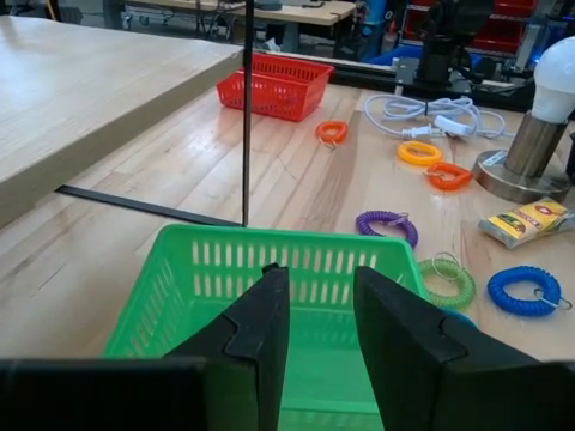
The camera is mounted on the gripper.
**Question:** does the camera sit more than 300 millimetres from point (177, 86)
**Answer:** No

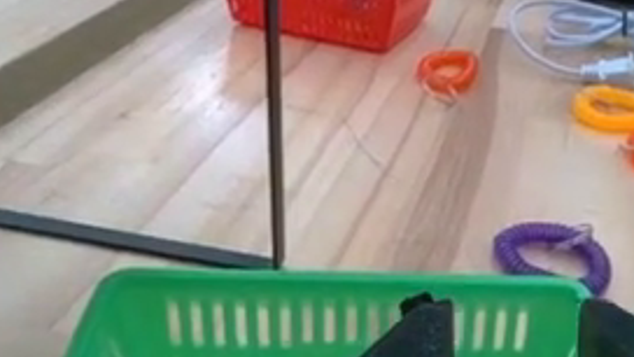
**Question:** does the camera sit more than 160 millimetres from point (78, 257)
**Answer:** Yes

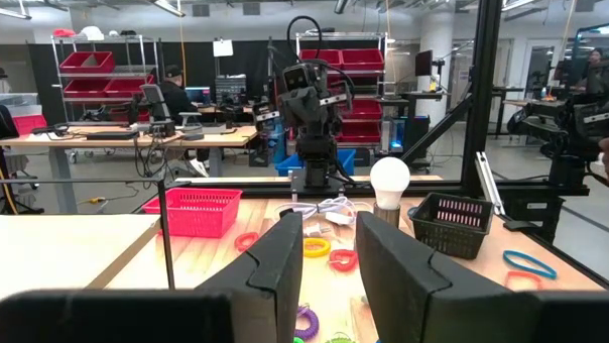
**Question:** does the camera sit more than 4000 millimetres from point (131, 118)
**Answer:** No

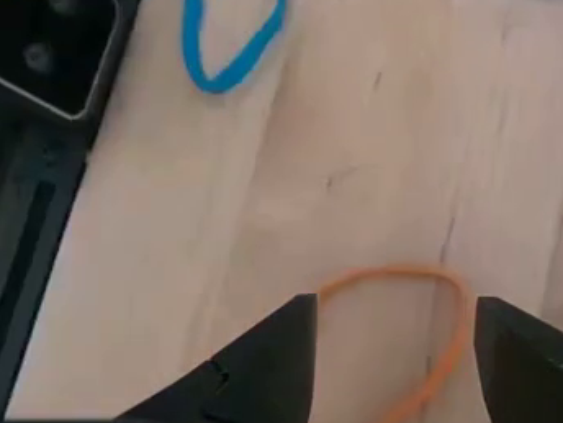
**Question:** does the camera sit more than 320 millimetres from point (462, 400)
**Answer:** No

